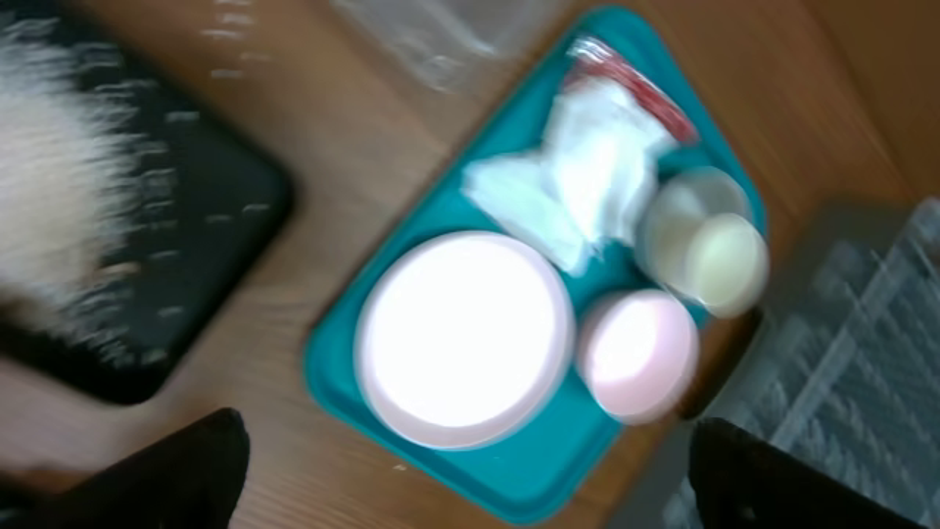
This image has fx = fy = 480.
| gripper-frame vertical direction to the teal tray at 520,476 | Down. |
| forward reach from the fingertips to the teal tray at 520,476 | 10.2in. |
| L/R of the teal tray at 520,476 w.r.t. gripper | Right. |
